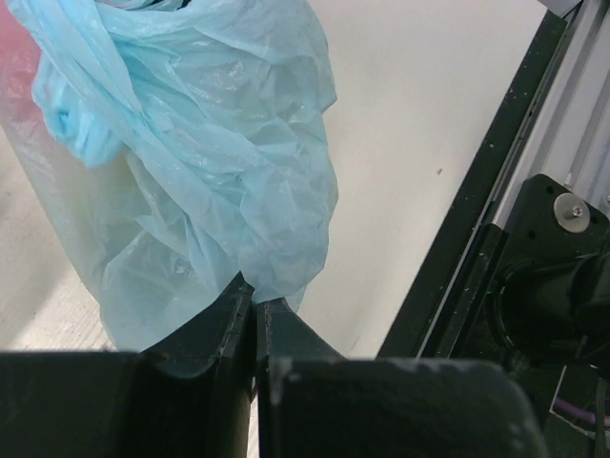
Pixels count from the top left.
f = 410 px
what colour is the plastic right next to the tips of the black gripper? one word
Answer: Blue
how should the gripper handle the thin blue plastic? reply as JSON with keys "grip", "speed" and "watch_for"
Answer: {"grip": "pinch a gathered fold firmly", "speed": "slow", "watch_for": "tearing or snagging the thin film"}
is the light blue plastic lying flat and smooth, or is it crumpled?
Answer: Crumpled
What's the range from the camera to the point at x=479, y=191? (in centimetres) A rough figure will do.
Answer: 31
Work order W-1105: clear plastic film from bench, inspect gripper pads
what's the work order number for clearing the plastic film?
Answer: W-1105
